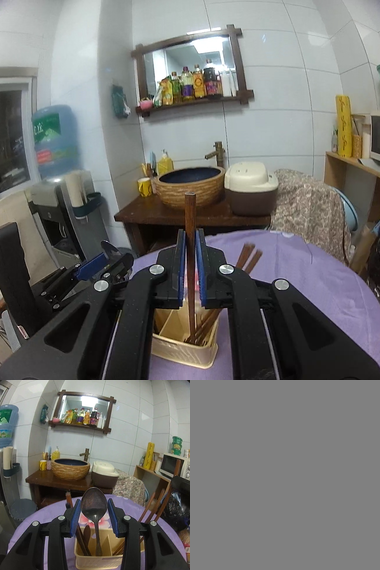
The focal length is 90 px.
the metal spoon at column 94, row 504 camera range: 110 mm
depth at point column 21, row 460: 612 mm
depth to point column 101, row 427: 949 mm
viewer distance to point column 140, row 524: 66 mm
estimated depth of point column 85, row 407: 888 mm
